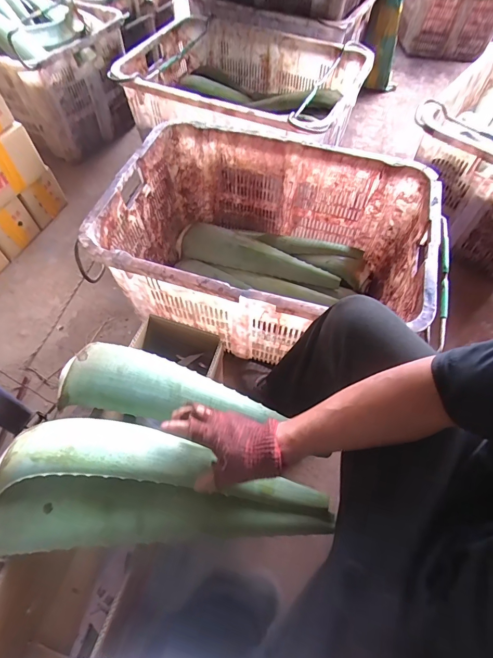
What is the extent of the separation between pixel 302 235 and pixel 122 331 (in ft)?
2.013

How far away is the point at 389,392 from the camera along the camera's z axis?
1.274 feet

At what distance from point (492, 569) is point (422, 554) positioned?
87 millimetres

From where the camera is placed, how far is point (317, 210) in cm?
101.6

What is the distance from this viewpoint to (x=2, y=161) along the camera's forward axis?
1.004 meters

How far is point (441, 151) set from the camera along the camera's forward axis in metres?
0.974

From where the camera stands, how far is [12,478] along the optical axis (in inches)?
17.70

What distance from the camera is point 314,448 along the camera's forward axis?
16.55 inches

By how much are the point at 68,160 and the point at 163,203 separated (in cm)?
70.1

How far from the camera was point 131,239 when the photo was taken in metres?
0.861

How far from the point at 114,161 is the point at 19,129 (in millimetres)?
483

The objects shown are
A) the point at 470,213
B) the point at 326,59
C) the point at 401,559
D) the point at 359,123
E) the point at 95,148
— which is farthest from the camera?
the point at 359,123

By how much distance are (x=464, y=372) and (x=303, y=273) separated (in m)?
0.703

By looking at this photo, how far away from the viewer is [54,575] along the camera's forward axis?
1.998 ft

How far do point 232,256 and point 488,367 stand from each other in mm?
793

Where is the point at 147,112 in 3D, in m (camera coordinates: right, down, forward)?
(-0.314, -0.682, 1.134)

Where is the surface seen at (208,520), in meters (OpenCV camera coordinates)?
(-0.052, 0.259, 0.482)

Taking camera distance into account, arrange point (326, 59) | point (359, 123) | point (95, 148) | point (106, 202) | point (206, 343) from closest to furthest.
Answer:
point (206, 343) < point (106, 202) < point (326, 59) < point (95, 148) < point (359, 123)

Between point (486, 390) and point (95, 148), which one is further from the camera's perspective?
point (95, 148)

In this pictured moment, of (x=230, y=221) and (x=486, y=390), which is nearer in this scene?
(x=486, y=390)

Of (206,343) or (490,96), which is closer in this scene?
(206,343)

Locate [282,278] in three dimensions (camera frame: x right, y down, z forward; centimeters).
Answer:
(10.2, -14.2, 101.2)

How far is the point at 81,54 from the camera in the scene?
49.45 inches
